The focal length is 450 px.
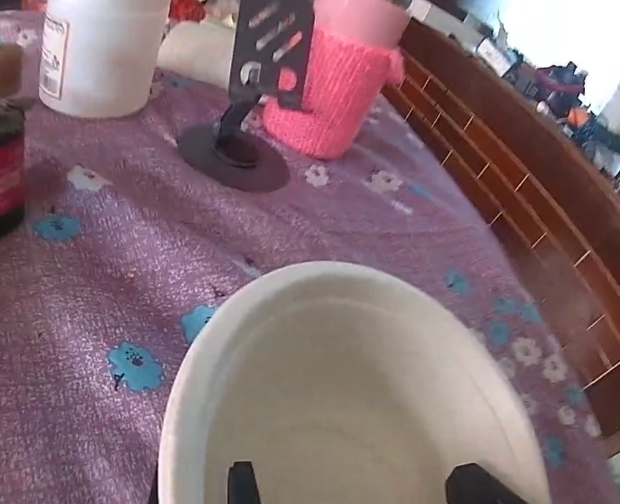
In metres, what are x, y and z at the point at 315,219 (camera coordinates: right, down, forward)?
(0.004, -0.022, 0.300)

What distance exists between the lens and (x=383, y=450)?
17.0cm

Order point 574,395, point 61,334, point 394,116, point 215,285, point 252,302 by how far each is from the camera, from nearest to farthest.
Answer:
point 252,302, point 61,334, point 215,285, point 574,395, point 394,116

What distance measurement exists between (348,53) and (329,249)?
0.465ft

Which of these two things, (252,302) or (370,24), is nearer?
(252,302)

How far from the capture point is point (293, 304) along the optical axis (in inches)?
5.68

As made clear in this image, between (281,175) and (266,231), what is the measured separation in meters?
0.074

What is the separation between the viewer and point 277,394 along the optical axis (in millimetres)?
147

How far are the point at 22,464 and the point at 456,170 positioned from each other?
105.0 cm

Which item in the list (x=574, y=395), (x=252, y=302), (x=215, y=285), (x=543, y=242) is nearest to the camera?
(x=252, y=302)

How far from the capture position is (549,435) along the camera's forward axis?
0.881 ft

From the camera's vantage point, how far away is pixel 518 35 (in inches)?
43.11

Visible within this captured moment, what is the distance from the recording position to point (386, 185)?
0.375 meters

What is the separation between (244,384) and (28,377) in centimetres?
9.0

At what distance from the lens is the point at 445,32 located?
1076 mm

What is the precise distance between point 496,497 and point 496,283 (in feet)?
0.799

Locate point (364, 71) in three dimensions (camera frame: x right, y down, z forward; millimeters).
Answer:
(45, -132, 308)

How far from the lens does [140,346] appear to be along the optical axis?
0.579 ft

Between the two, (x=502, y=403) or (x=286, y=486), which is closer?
(x=286, y=486)

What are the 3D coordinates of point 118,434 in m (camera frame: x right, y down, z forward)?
(-0.071, 0.067, 0.147)

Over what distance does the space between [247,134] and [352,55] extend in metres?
0.105

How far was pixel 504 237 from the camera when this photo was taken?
92.6cm

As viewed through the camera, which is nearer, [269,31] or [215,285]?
[215,285]
